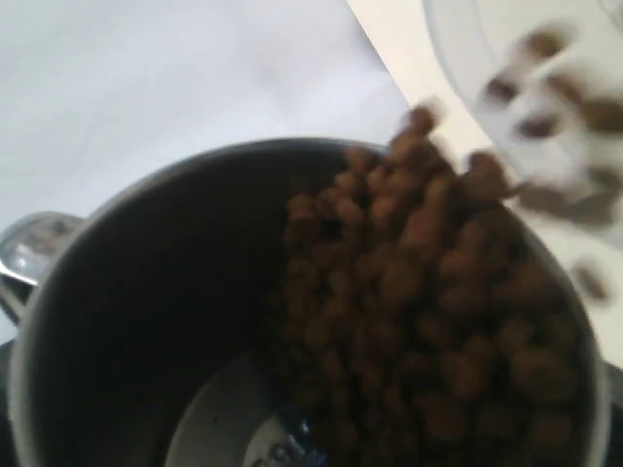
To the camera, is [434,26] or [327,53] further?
[327,53]

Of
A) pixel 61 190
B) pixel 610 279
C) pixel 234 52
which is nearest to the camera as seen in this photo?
pixel 610 279

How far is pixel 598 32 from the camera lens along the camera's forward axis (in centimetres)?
25.2

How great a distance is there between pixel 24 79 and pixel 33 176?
8.2 centimetres

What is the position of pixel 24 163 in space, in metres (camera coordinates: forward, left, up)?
(0.395, 0.232, 0.039)

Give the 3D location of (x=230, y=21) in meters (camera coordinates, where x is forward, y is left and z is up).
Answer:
(0.445, 0.073, 0.175)

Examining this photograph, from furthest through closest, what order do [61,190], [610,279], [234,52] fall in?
[234,52], [61,190], [610,279]

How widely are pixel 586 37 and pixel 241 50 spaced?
28.7cm

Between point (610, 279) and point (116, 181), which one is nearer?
point (610, 279)

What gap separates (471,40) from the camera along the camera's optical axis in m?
0.342

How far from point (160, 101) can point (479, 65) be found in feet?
0.869

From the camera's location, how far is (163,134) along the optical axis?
0.422m

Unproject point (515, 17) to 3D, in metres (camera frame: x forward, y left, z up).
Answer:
(0.296, -0.126, 0.118)

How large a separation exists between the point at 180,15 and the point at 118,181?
16.1cm

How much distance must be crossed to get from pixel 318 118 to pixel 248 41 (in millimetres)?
96

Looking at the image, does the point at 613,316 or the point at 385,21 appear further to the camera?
the point at 385,21

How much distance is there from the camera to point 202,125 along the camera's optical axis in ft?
1.415

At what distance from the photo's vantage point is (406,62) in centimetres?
43.1

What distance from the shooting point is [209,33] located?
0.439 m

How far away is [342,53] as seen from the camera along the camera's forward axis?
1.538 feet

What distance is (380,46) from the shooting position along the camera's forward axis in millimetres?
456

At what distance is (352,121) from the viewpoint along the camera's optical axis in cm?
46.7

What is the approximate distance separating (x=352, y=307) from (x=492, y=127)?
321mm
